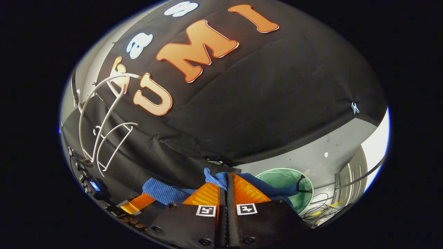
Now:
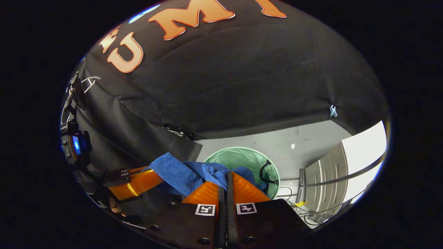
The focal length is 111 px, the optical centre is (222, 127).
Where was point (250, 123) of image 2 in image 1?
[284, 142]
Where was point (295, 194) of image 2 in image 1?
[330, 197]
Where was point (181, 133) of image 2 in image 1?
[220, 162]
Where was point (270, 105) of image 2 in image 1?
[298, 122]
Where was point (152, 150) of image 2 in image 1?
[195, 180]
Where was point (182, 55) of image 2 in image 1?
[209, 95]
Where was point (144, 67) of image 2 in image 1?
[177, 110]
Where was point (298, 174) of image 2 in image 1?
[334, 178]
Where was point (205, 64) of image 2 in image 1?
[232, 100]
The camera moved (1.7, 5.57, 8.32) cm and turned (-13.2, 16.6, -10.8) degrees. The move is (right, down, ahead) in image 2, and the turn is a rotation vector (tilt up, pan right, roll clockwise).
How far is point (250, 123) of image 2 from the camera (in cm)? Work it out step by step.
In image 1: (284, 142)
Lens distortion: too large to triangulate
Estimated depth ≈ 105.8 cm
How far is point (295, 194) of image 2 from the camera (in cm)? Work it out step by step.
In image 1: (330, 197)
Lens distortion: too large to triangulate
Estimated depth ≈ 61.3 cm
